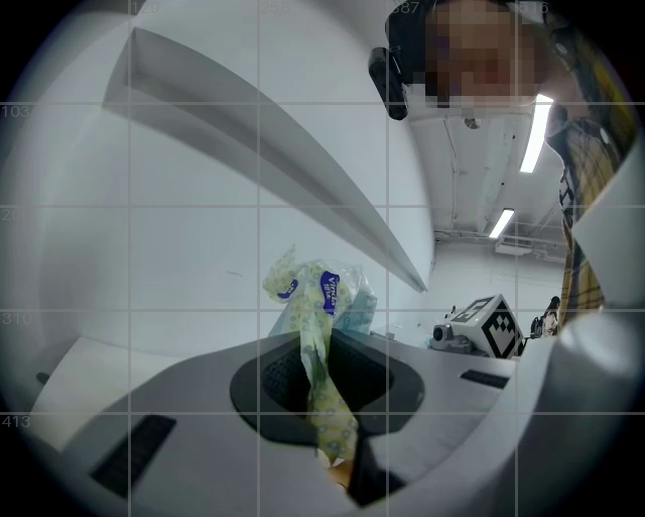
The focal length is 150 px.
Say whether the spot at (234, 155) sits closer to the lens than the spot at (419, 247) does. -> yes
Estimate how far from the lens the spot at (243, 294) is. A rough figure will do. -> 43 cm
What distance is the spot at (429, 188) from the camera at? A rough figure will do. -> 219 cm
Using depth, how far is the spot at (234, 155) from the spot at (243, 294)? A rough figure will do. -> 41 cm
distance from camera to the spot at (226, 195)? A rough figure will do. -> 36 cm
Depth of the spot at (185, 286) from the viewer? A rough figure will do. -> 31 cm
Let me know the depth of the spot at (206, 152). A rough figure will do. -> 30 cm
